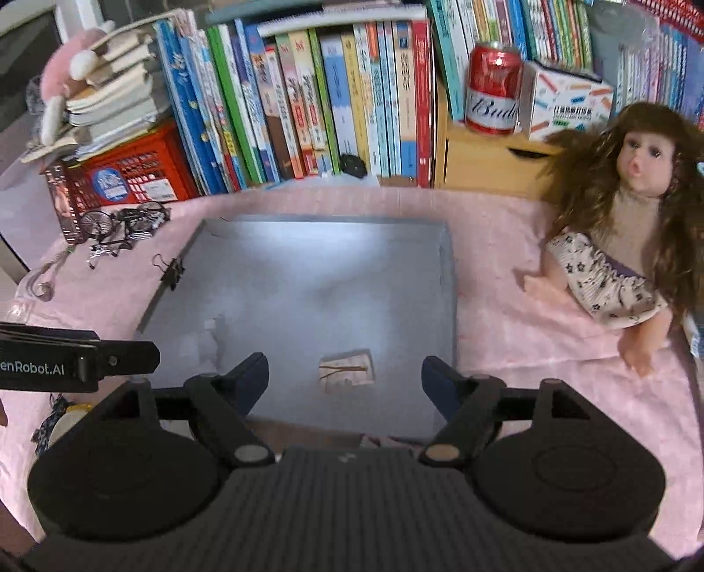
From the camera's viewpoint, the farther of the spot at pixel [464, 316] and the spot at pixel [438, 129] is the spot at pixel [438, 129].
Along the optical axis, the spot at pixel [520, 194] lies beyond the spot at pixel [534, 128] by 6.7 cm.
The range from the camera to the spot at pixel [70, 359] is 9.9 cm.
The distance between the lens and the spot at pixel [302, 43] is 32.6 cm.
